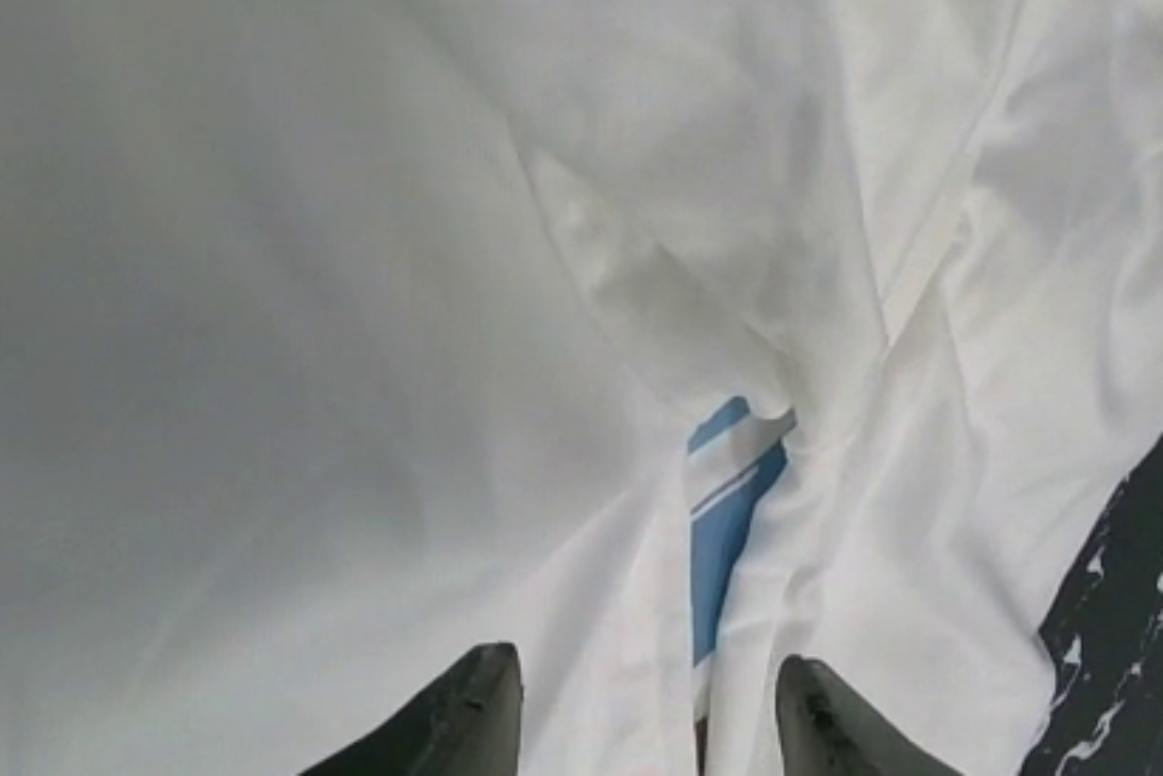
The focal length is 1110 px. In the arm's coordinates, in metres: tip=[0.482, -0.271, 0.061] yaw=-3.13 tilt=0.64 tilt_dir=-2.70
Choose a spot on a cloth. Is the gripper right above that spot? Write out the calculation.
Cloth: at (278, 230)
Where the gripper would land: (526, 539)
Error right in the image ≈ -0.027 m
Error up in the image ≈ 0.054 m
Image right, in the arm's axes = (cos(yaw), sin(yaw)) = (cos(-3.13), sin(-3.13)) = (-1.000, -0.012)
Image up, in the arm's axes = (-sin(yaw), cos(yaw)) = (0.012, -1.000)
Move = error right * image right + error up * image up = -0.027 * (-1.000, -0.012) + 0.054 * (0.012, -1.000) = (0.028, -0.054) m
Goal = tip + move = (0.482, -0.271) + (0.028, -0.054) = (0.510, -0.325) m
Length of the move = sqrt(0.028^2 + (-0.054)^2) = 0.061 m
Lined up (within 0.02 m)? 0.061 >= 0.02, so no
